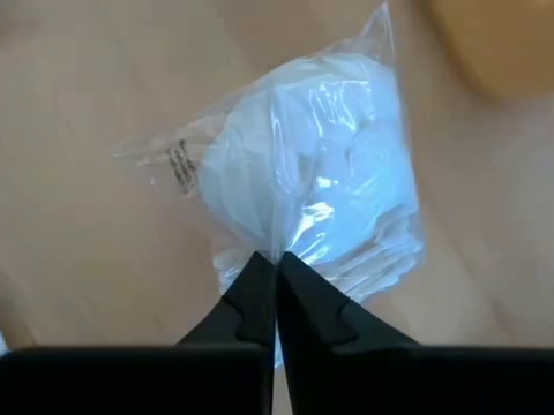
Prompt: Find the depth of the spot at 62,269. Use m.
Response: 0.150 m.

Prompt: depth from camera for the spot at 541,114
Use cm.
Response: 21.8 cm.

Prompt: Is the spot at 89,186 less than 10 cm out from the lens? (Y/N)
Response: N.

